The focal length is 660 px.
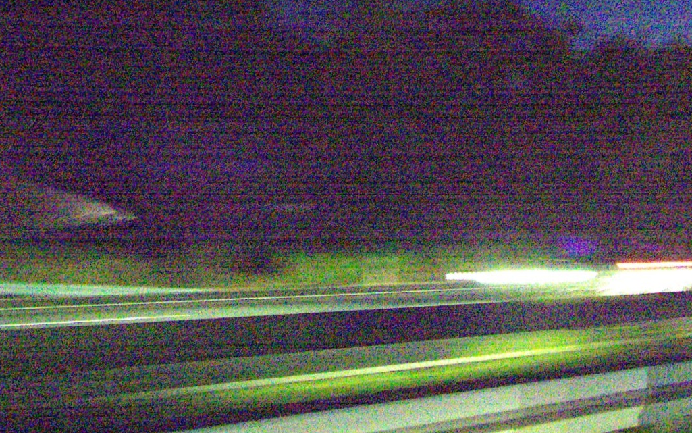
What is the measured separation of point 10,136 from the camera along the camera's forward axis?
26942mm

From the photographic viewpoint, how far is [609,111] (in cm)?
3655

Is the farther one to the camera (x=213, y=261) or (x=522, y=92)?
(x=522, y=92)

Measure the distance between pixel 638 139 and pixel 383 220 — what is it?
1722cm

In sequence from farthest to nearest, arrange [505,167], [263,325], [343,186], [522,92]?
[522,92], [505,167], [343,186], [263,325]

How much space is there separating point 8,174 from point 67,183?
130 inches

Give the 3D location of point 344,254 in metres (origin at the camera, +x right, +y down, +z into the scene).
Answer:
(-0.03, 1.53, 27.99)

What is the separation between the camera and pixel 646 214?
126 ft

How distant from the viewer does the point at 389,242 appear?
96.7 ft

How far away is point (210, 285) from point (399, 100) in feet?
50.7

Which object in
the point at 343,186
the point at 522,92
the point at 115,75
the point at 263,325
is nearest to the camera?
the point at 263,325

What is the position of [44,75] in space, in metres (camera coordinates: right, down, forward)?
(-12.18, -5.46, 27.83)

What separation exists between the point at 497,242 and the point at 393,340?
2736 cm

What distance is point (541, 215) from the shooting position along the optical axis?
35.3 m

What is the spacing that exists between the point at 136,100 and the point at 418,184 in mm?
12647

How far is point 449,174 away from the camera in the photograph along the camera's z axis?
31.6 metres

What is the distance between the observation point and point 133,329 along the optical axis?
443 inches

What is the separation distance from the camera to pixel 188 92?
26501mm

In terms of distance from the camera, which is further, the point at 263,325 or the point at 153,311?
the point at 153,311

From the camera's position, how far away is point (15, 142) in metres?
24.6

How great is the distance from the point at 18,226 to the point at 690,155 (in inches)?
1472

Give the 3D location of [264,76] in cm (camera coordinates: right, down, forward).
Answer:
(-324, -543, 2722)

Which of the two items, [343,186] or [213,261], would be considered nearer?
[213,261]
